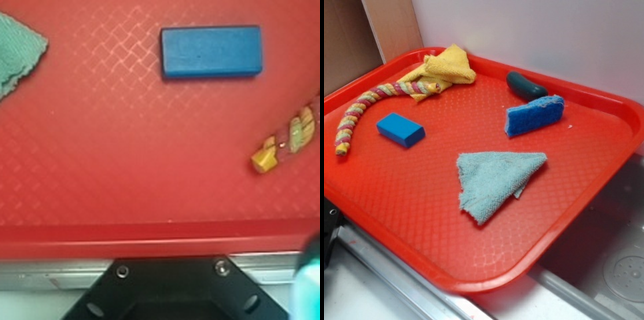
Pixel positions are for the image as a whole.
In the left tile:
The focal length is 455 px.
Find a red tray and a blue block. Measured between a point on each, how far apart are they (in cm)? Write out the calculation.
Red tray: at (116, 202), depth ≈ 28.8 cm
Blue block: at (211, 53), depth ≈ 27.7 cm
Offset across the image ≈ 11.0 cm
Depth offset = 28.8 − 27.7 = 1.1 cm
Total distance = √(offset across the image² + depth offset²) = √(11.0² + 1.1²) = 11.1 cm
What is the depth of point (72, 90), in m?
0.29
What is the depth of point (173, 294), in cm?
26.6
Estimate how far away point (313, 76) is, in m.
0.29
